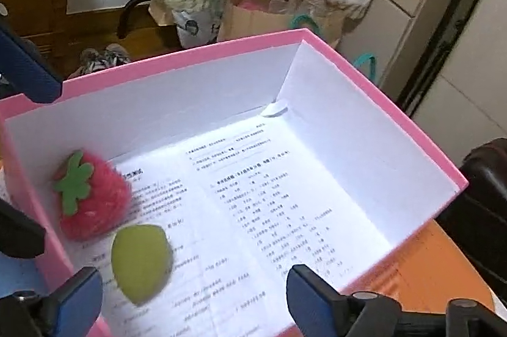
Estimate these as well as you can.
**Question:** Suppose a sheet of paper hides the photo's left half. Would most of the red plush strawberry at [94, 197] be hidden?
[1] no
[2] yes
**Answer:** [2] yes

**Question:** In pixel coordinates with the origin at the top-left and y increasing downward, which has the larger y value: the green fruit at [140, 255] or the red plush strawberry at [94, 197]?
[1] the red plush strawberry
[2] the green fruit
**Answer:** [2] the green fruit

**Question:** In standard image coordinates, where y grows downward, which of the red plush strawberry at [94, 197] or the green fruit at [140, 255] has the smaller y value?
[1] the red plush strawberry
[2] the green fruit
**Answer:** [1] the red plush strawberry

